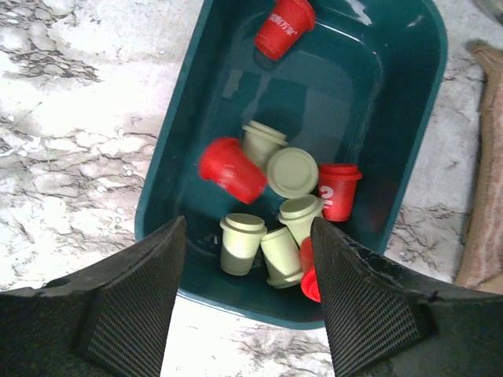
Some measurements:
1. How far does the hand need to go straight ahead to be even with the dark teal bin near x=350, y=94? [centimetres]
Approx. 15.1 cm
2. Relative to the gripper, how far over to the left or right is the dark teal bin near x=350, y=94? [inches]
Right 3.5 in
